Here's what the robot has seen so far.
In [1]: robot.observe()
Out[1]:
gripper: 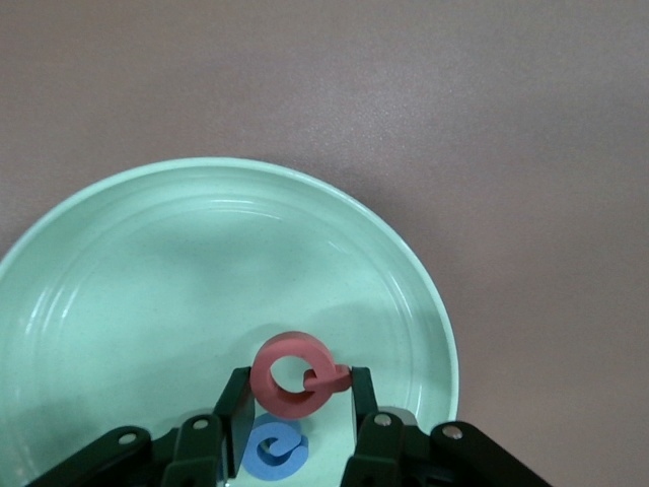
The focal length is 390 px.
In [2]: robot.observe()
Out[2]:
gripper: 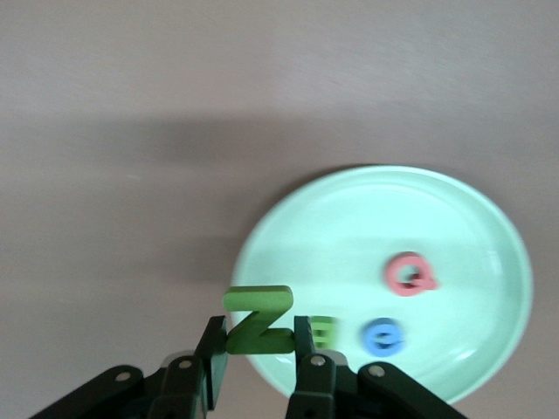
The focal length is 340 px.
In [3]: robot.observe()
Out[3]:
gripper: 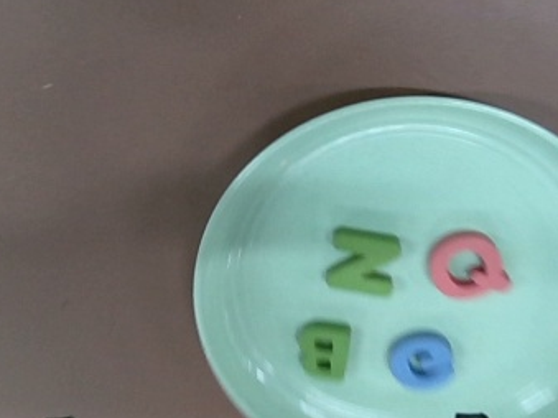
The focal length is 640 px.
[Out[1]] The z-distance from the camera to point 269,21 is 161 mm.
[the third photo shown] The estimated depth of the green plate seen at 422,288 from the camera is 303 mm.
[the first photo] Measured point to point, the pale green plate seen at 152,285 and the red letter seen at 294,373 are 75 mm apart.
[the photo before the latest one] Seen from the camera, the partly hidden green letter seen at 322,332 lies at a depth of 261 mm.
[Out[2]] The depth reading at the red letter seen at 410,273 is 245 mm.
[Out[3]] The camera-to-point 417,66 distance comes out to 267 mm.
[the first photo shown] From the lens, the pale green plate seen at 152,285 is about 172 mm away.
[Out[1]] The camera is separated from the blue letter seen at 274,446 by 181 mm.
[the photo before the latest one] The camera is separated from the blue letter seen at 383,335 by 256 mm.
